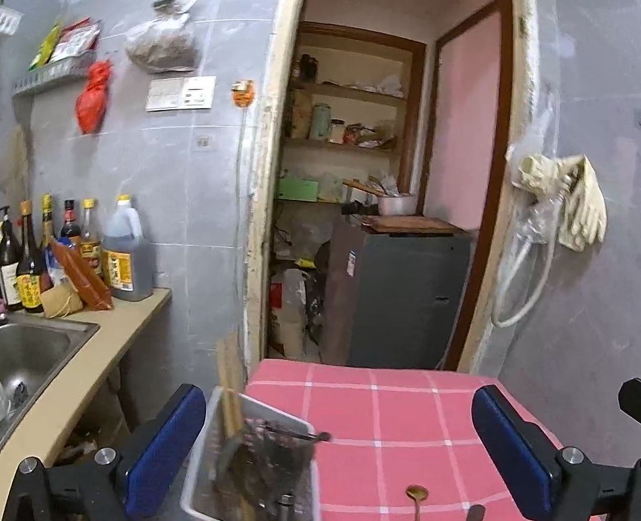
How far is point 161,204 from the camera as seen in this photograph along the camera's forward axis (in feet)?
2.410

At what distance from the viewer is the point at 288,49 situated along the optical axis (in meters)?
0.685

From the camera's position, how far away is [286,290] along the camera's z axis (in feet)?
5.712

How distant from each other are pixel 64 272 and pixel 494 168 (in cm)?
121.0

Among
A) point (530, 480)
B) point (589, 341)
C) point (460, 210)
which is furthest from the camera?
point (460, 210)

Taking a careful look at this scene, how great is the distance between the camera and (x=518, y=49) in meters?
0.717

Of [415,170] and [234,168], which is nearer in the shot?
[234,168]

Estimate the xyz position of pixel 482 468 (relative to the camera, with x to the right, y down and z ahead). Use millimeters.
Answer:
(214, 270, 320)

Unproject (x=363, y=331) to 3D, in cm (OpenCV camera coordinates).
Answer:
(17.4, 29.1, 128.9)

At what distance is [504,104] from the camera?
0.823m

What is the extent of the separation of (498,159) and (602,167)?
0.346 m

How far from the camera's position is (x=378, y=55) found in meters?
1.873

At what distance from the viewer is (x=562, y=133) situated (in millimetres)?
723

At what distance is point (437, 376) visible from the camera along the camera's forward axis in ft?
1.680

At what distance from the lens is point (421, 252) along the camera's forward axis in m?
1.240

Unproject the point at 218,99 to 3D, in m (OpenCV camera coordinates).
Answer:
(-0.247, -0.393, 0.683)

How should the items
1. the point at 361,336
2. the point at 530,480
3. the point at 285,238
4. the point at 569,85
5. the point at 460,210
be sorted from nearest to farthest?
the point at 530,480, the point at 569,85, the point at 361,336, the point at 460,210, the point at 285,238

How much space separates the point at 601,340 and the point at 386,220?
97.3 centimetres

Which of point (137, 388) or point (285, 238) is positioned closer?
point (137, 388)

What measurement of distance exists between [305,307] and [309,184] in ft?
2.394

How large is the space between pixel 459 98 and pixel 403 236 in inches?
34.95

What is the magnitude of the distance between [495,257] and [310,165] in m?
1.443

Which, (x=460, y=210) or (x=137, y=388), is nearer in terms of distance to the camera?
(x=137, y=388)
